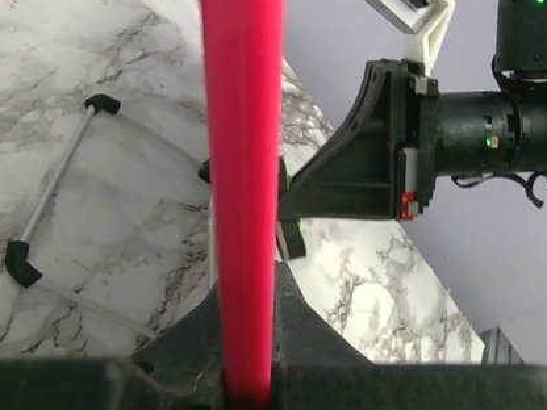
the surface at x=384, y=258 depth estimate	57 centimeters
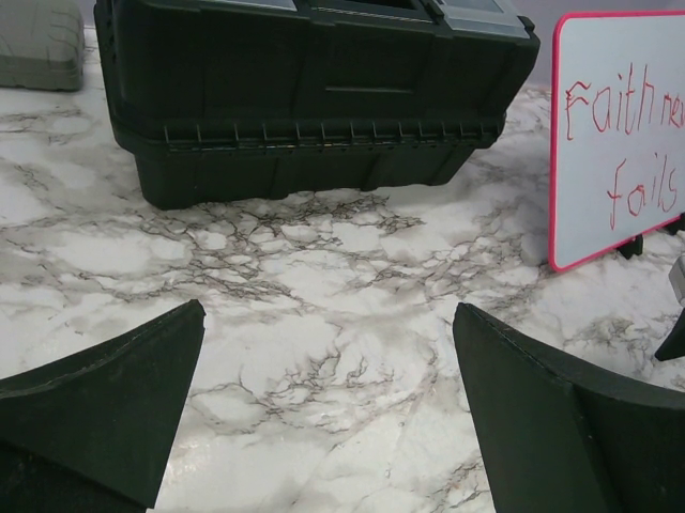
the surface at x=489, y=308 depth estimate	49 centimeters
